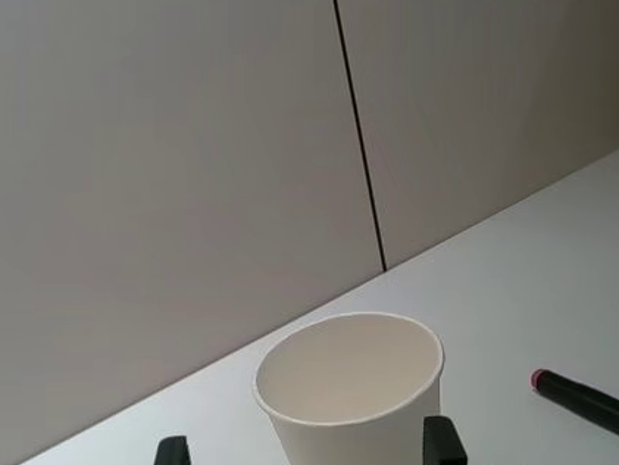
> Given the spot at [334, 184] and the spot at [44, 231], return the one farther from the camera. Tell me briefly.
The spot at [334, 184], by depth.
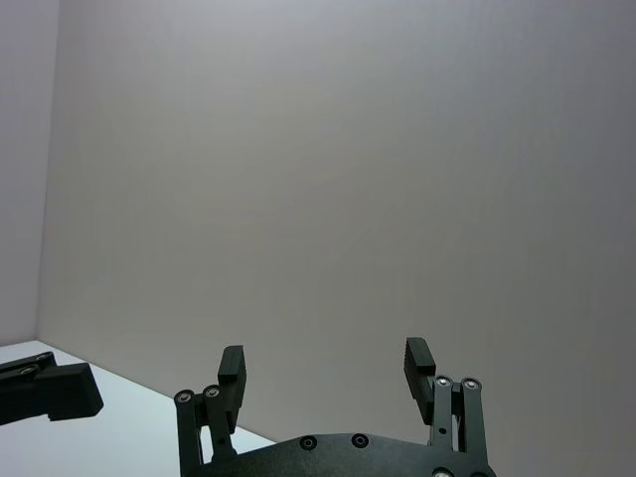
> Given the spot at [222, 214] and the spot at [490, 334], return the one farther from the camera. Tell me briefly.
The spot at [222, 214], by depth.
